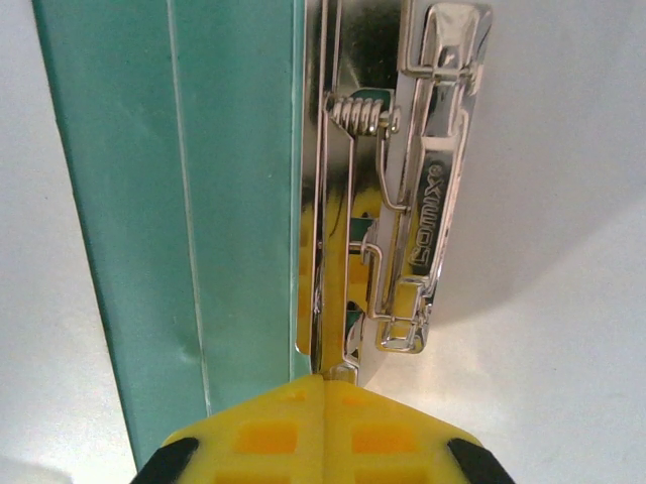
The point at 456,167 and the metal clip at 429,192 sit about 0.006 metres from each other.
The estimated depth of the point at 319,237 from the camera is 0.074 metres.
Seen from the camera, the metal clip at 429,192 lies at a depth of 0.070 metres.
From where the picture was taken, the point at 215,93 is about 0.066 metres away.
The estimated depth of the point at 456,167 from the camera is 0.068 metres.
The range from the camera to the point at 33,315 is 0.083 metres.
The point at 615,352 and the point at 496,20 sit about 0.082 metres from each other.
The point at 496,20 has a depth from the camera of 0.065 metres.
